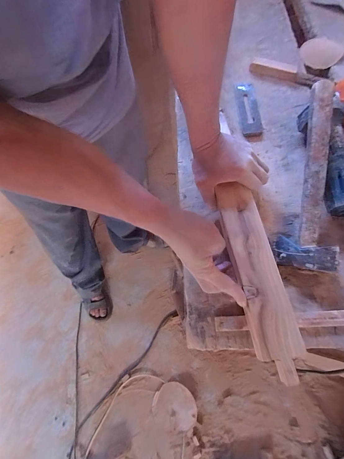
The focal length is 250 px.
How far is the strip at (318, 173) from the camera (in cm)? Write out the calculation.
Edges: (323, 78), (309, 246)
Actual size ≈ 28.5 cm
Size in the image = √((323 - 309)² + (246 - 78)²) = 169 px
Distance from the camera = focal length × actual size / size in the image = 250 × 28.5 / 169 = 42.2 cm
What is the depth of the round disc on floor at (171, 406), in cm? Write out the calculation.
Edges: (176, 381), (176, 431)
Actual size ≈ 18.7 cm
Size in the image = 431 - 381 = 50 px
Distance from the camera = focal length × actual size / size in the image = 250 × 18.7 / 50 = 93.5 cm
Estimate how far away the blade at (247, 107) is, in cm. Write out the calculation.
Edges: (242, 83), (253, 137)
Actual size ≈ 12.2 cm
Size in the image = √((253 - 242)² + (137 - 83)²) = 55 px
Distance from the camera = focal length × actual size / size in the image = 250 × 12.2 / 55 = 55.5 cm
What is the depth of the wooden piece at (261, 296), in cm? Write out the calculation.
Edges: (226, 183), (292, 385)
Actual size ≈ 32.1 cm
Size in the image = √((292 - 226)² + (385 - 183)²) = 213 px
Distance from the camera = focal length × actual size / size in the image = 250 × 32.1 / 213 = 37.7 cm
